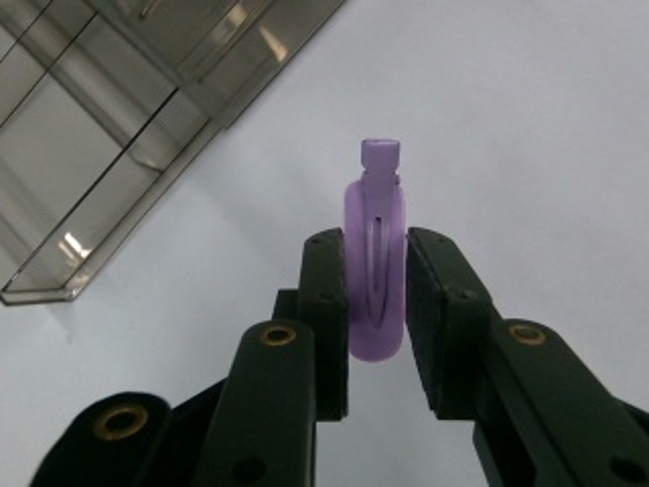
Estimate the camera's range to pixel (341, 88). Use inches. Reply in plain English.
Measured from the camera, pixel (341, 88) is 6.8 in away.
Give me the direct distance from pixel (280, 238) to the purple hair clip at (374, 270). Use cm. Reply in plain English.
The purple hair clip at (374, 270) lies at a distance from pixel (280, 238) of about 7.7 cm.
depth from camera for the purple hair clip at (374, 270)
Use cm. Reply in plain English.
Relative to the camera, the purple hair clip at (374, 270) sits at a depth of 9.9 cm.
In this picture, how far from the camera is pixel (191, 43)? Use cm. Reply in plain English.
Relative to the camera, pixel (191, 43) sits at a depth of 12.9 cm.
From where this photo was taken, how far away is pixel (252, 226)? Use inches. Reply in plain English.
Pixel (252, 226) has a depth from the camera of 6.8 in.
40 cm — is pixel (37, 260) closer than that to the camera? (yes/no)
yes
